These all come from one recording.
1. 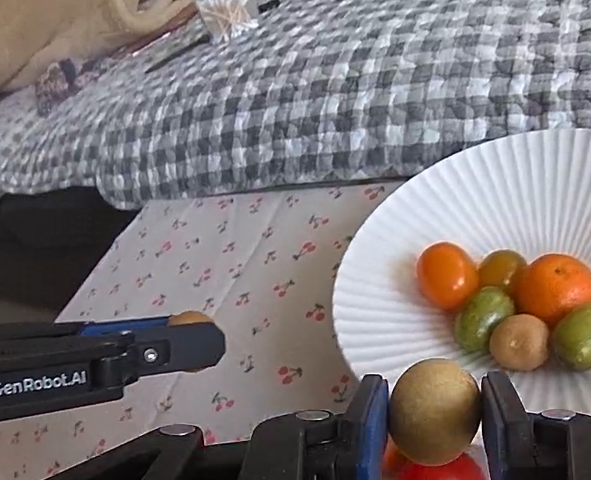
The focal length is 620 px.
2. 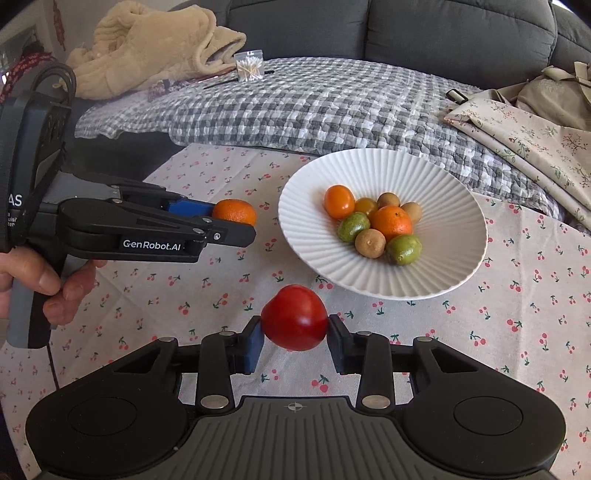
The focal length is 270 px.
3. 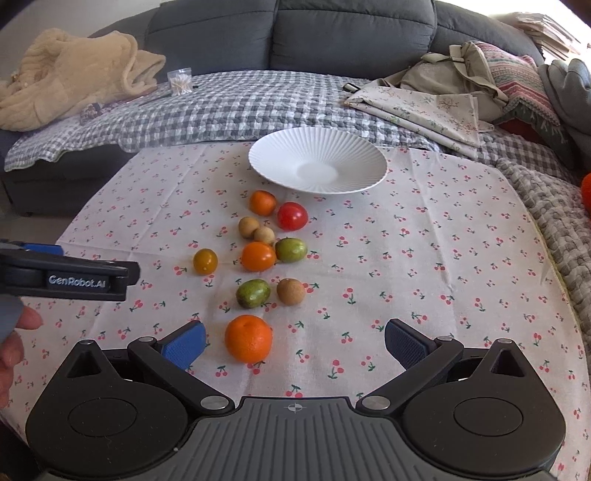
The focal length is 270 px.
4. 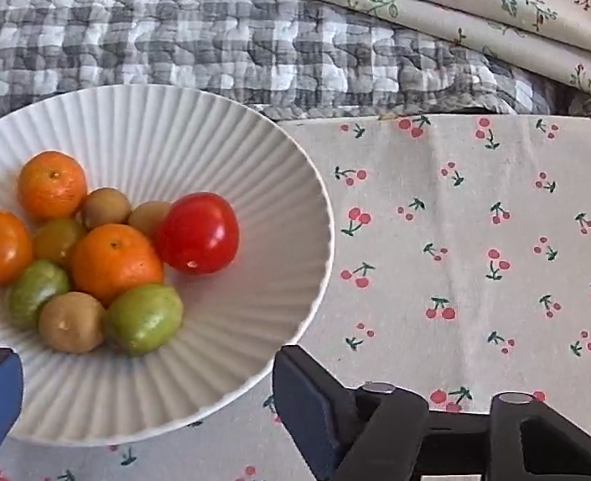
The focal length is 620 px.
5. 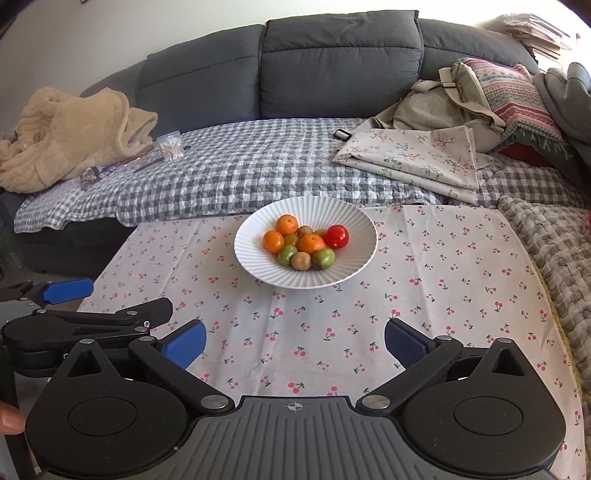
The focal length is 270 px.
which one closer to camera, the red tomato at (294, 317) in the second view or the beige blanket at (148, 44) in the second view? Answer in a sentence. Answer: Out of the red tomato at (294, 317) in the second view and the beige blanket at (148, 44) in the second view, closest to the camera is the red tomato.
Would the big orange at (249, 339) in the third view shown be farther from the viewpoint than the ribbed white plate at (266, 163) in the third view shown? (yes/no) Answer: No.
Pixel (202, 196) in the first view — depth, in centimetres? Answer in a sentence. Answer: The z-distance from the camera to pixel (202, 196) in the first view is 59.0 centimeters.
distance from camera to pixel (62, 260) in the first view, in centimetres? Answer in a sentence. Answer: Seen from the camera, pixel (62, 260) in the first view lies at a depth of 90.2 centimeters.
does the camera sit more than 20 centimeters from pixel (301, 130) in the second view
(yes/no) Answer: Yes.
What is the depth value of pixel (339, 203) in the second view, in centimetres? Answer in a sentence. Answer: Pixel (339, 203) in the second view lies at roughly 27.0 centimeters from the camera.
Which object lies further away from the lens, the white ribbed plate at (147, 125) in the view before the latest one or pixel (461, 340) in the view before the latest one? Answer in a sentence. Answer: Looking at the white ribbed plate at (147, 125) in the view before the latest one and pixel (461, 340) in the view before the latest one, the one further back is the white ribbed plate at (147, 125) in the view before the latest one.
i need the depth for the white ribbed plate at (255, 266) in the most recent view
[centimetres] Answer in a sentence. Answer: The estimated depth of the white ribbed plate at (255, 266) in the most recent view from the camera is 38.4 centimeters.
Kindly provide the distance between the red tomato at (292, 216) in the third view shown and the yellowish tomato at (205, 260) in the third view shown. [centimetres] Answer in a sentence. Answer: The estimated distance from the yellowish tomato at (205, 260) in the third view shown to the red tomato at (292, 216) in the third view shown is 11.8 centimeters.
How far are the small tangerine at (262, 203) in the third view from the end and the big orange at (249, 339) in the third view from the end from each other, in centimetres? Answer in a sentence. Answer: The actual distance between the small tangerine at (262, 203) in the third view from the end and the big orange at (249, 339) in the third view from the end is close to 19.0 centimeters.
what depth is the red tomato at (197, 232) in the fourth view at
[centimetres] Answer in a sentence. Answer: The red tomato at (197, 232) in the fourth view is at a depth of 27.4 centimeters.
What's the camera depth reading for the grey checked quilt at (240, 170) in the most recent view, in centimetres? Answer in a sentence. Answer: The grey checked quilt at (240, 170) in the most recent view sits 57.4 centimeters from the camera.
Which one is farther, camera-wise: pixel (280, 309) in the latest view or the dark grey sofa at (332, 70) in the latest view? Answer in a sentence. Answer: Out of pixel (280, 309) in the latest view and the dark grey sofa at (332, 70) in the latest view, the one further from the camera is the dark grey sofa at (332, 70) in the latest view.
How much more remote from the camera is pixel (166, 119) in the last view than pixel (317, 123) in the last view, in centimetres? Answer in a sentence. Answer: Taking pixel (317, 123) in the last view as the reference, pixel (166, 119) in the last view is farther away by 12.8 centimeters.
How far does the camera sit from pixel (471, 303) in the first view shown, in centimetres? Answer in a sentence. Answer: Pixel (471, 303) in the first view shown has a depth from the camera of 29.7 centimeters.
